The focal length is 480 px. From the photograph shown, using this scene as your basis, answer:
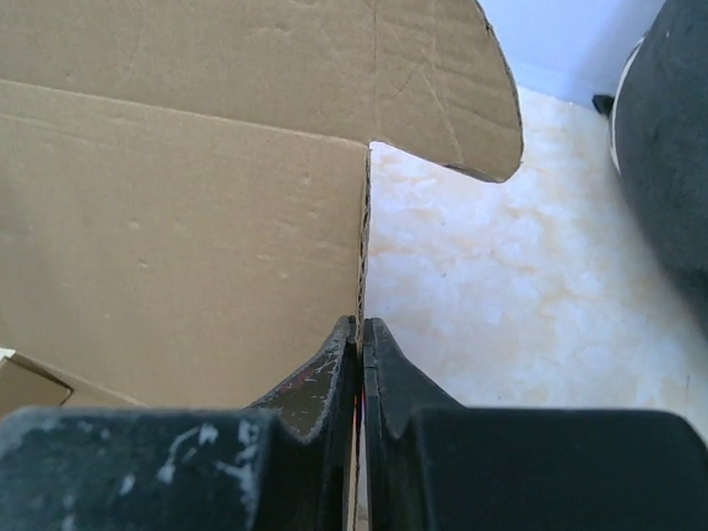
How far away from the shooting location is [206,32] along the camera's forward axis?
0.475 feet

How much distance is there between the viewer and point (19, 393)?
31.8 centimetres

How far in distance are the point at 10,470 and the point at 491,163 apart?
121 mm

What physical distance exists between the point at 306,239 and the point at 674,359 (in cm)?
31.3

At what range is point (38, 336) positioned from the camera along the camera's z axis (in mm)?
302

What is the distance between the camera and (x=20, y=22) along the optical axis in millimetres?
173

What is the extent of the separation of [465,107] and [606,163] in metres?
0.379

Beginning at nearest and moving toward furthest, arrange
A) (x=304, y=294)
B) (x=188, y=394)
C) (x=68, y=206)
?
(x=304, y=294), (x=68, y=206), (x=188, y=394)

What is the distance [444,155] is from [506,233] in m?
0.294

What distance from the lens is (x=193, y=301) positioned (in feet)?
0.724

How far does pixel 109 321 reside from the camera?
10.21 inches

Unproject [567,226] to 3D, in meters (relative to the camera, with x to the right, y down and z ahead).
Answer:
(0.184, -0.034, 0.407)

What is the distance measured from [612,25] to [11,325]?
21.39 inches

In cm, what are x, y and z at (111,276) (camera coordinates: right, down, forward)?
(-11.8, 0.5, 23.6)

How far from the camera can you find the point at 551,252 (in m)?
0.396

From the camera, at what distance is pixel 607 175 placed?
1.412ft

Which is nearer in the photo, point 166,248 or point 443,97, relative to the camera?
point 443,97

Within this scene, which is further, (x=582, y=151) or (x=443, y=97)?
(x=582, y=151)

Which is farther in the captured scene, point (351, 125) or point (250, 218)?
point (250, 218)

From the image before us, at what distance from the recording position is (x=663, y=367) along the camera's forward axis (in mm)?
340

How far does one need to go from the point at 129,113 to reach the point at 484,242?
302 millimetres

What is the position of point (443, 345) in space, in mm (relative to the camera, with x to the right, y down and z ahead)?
(68, 61, 364)

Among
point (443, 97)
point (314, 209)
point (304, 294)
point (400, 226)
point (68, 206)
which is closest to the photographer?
point (443, 97)
